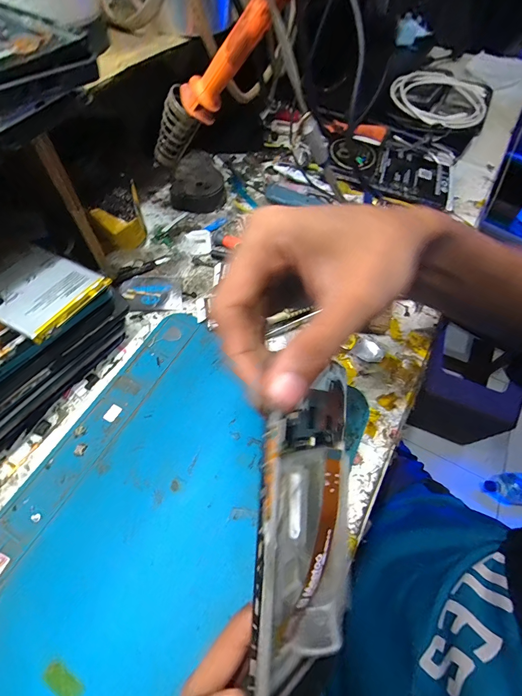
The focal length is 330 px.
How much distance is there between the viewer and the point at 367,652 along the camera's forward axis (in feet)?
1.033

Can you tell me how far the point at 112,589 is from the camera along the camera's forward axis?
203 mm

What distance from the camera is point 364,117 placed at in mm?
504

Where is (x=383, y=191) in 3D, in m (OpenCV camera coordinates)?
(0.149, -0.191, 0.407)

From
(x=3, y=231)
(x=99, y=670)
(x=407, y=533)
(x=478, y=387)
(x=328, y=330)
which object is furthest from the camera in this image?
(x=478, y=387)

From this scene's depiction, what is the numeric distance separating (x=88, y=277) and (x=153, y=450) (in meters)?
0.133

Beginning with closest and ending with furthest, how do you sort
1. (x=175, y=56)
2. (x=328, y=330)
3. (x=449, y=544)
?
(x=328, y=330)
(x=449, y=544)
(x=175, y=56)

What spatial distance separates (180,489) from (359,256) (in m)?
0.194

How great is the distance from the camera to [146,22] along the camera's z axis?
29.3 cm

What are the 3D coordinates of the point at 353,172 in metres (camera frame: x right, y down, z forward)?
(0.114, -0.215, 0.410)

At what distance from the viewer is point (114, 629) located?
0.194 meters

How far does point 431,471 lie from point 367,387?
3.365ft

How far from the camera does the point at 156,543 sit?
0.218 metres

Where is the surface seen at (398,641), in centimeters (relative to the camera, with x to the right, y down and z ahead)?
(12.2, 26.0, 29.7)

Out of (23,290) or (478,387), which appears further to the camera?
(478,387)

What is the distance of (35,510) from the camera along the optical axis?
0.737 feet

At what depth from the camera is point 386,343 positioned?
0.304 metres

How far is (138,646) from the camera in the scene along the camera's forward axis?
0.190 m

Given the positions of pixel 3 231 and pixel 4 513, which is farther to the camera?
pixel 3 231

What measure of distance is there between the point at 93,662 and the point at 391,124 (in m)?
0.665

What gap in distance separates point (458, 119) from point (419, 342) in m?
0.405

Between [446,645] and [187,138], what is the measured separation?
1.584ft
